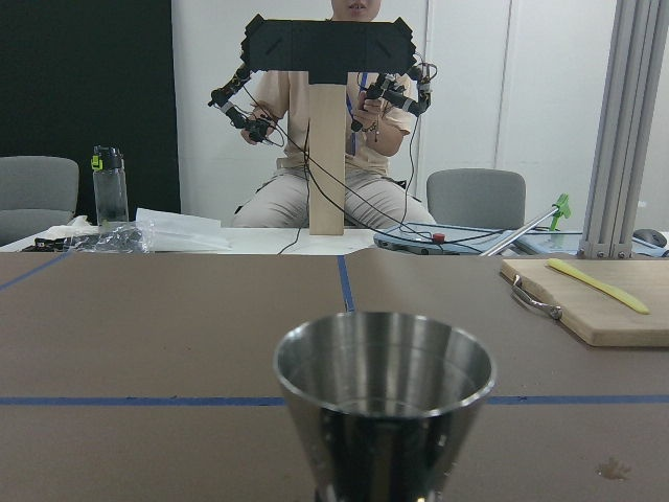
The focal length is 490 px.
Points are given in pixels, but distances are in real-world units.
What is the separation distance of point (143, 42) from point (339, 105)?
1.50 metres

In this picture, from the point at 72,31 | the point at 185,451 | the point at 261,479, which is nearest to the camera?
the point at 261,479

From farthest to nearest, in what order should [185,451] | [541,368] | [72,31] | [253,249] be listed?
[72,31], [253,249], [541,368], [185,451]

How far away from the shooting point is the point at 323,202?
1.31m

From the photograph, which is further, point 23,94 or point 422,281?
point 23,94

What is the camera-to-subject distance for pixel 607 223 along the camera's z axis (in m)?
0.70

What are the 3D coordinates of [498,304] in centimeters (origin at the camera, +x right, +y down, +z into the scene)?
(18.0, 5.6, 53.6)

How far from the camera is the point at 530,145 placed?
8.719 feet

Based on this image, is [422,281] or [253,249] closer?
[422,281]

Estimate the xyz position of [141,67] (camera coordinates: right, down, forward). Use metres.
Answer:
(-0.920, -0.887, 2.311)

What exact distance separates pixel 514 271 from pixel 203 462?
0.46m

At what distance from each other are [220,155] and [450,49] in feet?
4.30

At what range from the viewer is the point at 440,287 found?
23.39 inches

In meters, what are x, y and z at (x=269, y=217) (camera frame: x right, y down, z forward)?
(-0.204, -0.114, 1.502)

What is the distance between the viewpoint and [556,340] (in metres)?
0.45

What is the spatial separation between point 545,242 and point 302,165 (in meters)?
0.87

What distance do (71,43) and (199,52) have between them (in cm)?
57.4

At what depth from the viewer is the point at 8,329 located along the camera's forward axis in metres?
0.45

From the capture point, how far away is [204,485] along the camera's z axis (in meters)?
0.26

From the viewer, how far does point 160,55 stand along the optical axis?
7.577 ft

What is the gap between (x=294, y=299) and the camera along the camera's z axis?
0.54 metres

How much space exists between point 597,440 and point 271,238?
1054 mm

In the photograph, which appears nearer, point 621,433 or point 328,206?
point 621,433
